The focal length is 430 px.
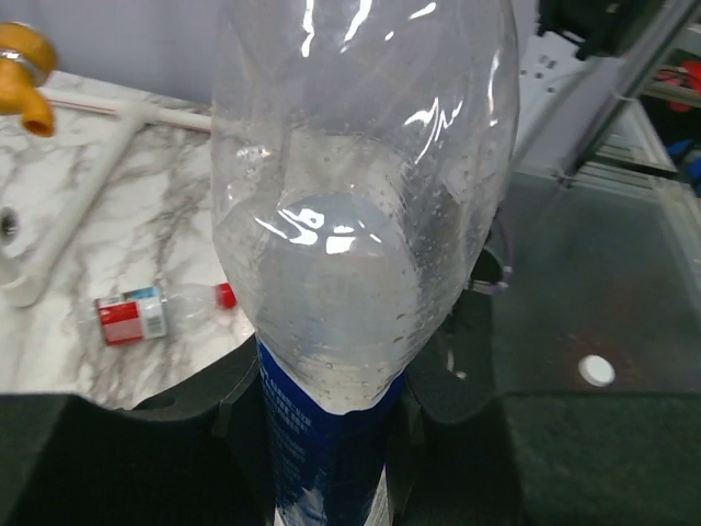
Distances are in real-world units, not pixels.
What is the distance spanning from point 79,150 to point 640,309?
917 mm

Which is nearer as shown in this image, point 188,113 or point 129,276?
point 129,276

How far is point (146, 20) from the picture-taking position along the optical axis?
72.0 centimetres

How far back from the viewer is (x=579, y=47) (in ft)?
1.267

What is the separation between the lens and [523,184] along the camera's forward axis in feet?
2.639

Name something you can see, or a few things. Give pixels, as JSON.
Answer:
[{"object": "blue-labelled bottle", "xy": [362, 219]}]

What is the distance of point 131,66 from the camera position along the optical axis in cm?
79.0

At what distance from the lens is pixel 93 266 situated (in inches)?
21.78

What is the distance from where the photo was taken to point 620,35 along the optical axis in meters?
0.368

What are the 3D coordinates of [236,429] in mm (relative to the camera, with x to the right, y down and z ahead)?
(-22, 30, 79)

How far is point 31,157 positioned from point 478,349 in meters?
0.714

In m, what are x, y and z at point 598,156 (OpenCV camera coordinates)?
(0.523, -0.240, 0.910)

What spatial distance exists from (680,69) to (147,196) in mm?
1425

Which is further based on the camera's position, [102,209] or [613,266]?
[613,266]

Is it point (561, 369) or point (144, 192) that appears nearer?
point (561, 369)

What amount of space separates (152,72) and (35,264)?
460mm

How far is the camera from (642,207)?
0.829 m

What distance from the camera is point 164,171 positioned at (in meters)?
0.673
